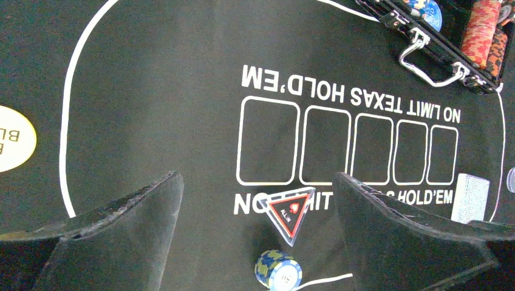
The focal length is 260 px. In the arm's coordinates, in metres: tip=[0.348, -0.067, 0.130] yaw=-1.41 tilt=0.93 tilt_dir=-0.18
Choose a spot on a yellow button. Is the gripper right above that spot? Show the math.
Yellow button: pixel (15, 138)
Spot straight below the gripper: (207, 160)
Error right in the picture: about -0.147 m
Error up in the picture: about 0.024 m
Picture right, in the arm's axes = (cos(yaw), sin(yaw)) = (cos(-1.41), sin(-1.41)) = (0.160, -0.987)
Picture up, in the arm's axes = (-sin(yaw), cos(yaw)) = (0.987, 0.160)
Move = error right * picture right + error up * picture up = -0.147 * (0.160, -0.987) + 0.024 * (0.987, 0.160) = (0.000, 0.149) m
Goal = tip + move = (0.348, -0.067) + (0.000, 0.149) = (0.348, 0.082) m
Length of the move = sqrt(0.000^2 + 0.149^2) = 0.149 m
Lined up (within 0.02 m)? 0.149 >= 0.02, so no
